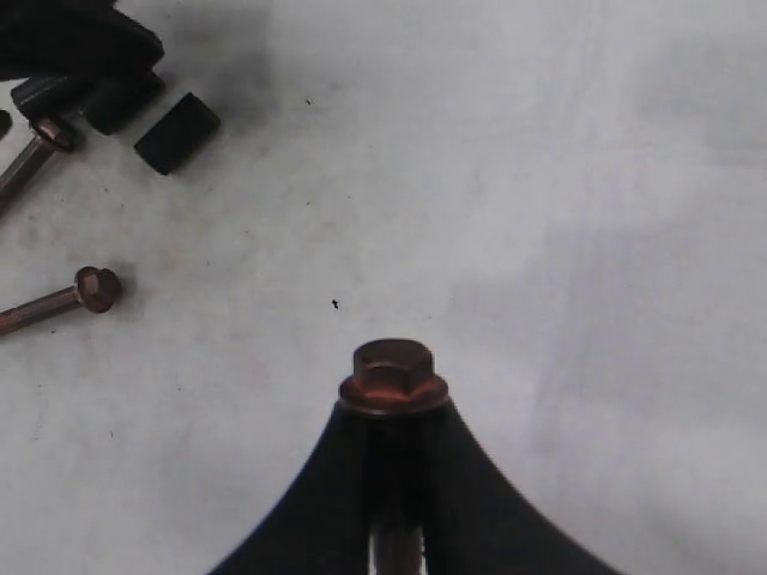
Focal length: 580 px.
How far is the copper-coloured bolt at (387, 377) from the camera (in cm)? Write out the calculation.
Actual size ≈ 1.7 cm
Edge pixels: (342, 383), (434, 372)
Size in the image = √((434 − 342)² + (383 − 372)²) = 93 px
Depth = focal length × actual size / size in the image = 580 × 1.7 / 93 = 10.6 cm
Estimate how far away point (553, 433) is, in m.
0.218
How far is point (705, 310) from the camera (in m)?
0.214
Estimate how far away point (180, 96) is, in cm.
26.1
